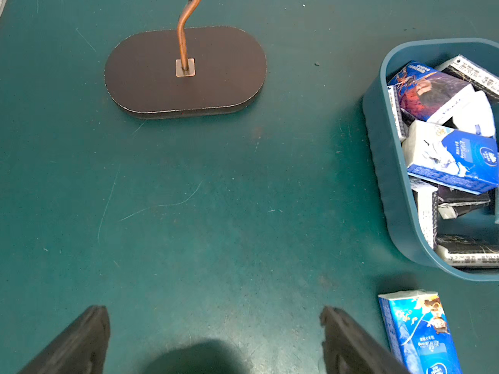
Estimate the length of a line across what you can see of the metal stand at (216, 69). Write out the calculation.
True span ≈ 16.0 cm
Edges: (160, 30), (254, 96)
Apparent span = √((254 − 160)² + (96 − 30)²) = 115 px
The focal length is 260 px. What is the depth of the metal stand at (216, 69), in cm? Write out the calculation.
Distance from the camera = focal length × true span ÷ apparent span = 260 × 16.0 ÷ 115 = 36.2 cm
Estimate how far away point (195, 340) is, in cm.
27.8
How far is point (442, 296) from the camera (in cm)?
28.0
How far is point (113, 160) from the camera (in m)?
0.33
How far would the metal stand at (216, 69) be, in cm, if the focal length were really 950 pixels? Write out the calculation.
Distance from the camera = focal length × true span ÷ apparent span = 950 × 16.0 ÷ 115 = 132.2 cm
